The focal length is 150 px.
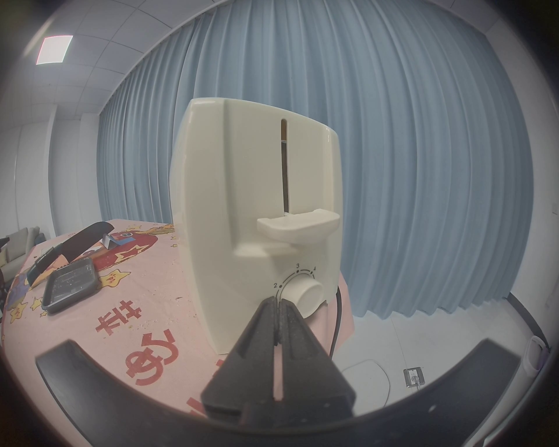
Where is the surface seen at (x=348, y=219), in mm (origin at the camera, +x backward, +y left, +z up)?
(-772, -376, 19)

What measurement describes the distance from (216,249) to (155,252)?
0.29m

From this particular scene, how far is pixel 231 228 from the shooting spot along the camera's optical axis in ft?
0.24

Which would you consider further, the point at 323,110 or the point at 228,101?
the point at 323,110

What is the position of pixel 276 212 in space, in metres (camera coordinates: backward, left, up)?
(-0.086, 0.001, 0.006)

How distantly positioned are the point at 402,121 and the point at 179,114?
1.50 metres

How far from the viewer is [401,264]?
0.74 m

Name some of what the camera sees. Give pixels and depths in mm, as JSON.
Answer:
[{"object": "dial", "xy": [306, 294], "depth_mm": 88}, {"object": "lever", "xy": [300, 224], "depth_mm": 74}]

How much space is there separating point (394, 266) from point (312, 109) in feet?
3.35

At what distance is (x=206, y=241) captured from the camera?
0.07 metres

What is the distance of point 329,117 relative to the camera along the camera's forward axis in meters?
0.70

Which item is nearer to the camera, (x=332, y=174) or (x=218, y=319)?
(x=218, y=319)

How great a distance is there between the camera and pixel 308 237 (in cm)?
7.5

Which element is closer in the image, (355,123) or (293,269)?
(293,269)

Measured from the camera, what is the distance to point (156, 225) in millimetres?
464

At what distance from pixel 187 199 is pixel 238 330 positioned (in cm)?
8.3

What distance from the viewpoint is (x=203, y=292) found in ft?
0.23

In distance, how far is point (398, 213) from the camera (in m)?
0.69
